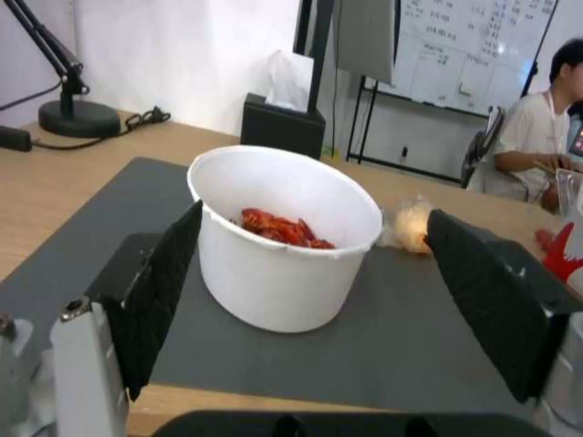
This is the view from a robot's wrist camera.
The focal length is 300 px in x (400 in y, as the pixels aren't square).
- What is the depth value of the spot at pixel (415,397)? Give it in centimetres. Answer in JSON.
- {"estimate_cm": 29.2}
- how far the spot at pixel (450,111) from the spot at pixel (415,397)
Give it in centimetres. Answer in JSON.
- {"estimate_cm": 322.3}
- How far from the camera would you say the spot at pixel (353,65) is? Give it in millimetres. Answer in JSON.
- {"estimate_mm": 1883}
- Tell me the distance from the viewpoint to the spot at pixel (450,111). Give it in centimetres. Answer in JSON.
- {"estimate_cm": 297.9}
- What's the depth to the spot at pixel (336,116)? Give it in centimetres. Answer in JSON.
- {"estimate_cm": 290.0}
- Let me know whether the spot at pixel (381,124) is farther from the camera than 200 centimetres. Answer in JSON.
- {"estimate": true}
